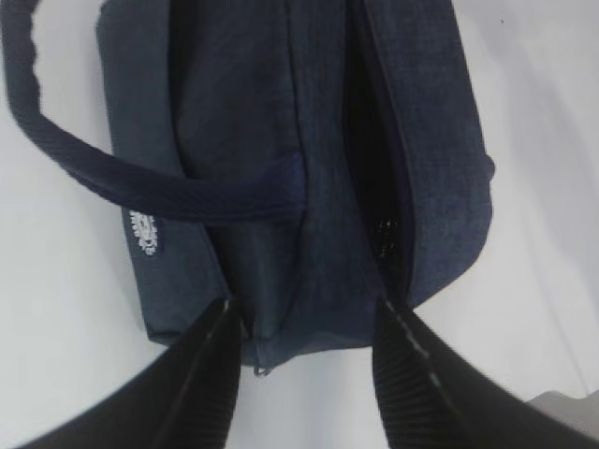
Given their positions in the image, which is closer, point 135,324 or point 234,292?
point 234,292

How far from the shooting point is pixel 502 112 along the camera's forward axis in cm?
41.8

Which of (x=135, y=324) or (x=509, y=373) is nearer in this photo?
(x=135, y=324)

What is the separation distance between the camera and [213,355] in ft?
0.293

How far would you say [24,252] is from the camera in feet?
0.779

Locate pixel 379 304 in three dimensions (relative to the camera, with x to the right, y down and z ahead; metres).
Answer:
(0.019, 0.023, 0.112)

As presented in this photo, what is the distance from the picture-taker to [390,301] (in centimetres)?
11.2

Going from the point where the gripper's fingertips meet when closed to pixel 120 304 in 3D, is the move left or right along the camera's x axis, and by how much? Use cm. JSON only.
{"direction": "left", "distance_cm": 10.1}

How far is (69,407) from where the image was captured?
237mm

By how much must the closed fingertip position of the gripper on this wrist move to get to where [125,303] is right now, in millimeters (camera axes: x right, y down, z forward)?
(-98, 20, 134)

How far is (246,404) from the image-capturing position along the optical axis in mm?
274

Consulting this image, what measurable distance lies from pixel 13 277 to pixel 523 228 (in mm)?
372

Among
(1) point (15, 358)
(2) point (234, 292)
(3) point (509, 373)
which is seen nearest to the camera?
(2) point (234, 292)

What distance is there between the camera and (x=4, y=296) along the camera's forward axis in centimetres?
23.2

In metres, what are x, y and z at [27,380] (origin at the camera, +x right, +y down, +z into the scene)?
(-0.136, 0.085, 0.231)

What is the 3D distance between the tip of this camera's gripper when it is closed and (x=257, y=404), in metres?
0.179

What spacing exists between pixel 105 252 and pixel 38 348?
57 mm

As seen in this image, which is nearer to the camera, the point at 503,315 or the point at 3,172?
the point at 3,172

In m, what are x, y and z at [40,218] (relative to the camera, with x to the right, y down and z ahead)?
(-0.135, 0.005, 0.242)

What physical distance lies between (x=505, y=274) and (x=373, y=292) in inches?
11.12

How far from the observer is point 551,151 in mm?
429

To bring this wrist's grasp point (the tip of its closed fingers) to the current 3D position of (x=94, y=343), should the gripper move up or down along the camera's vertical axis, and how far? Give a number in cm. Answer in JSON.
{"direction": "down", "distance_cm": 4.0}

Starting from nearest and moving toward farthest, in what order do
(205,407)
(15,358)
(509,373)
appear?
(205,407) < (15,358) < (509,373)

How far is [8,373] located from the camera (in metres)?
0.229

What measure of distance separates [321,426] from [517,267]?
8.28 inches

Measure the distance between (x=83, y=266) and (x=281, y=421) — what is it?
0.480 ft
